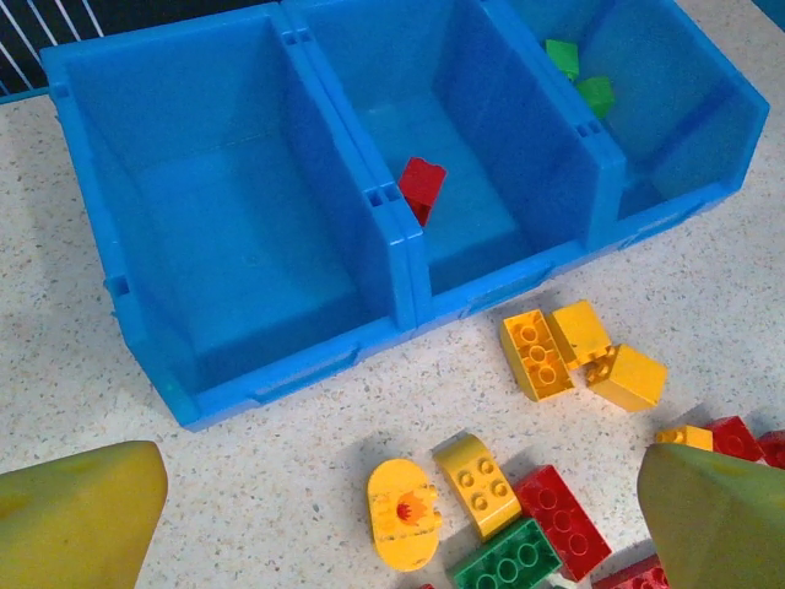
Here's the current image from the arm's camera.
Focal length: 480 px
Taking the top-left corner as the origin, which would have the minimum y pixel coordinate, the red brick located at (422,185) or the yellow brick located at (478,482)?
The red brick.
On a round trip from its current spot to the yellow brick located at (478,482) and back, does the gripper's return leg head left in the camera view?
Yes.
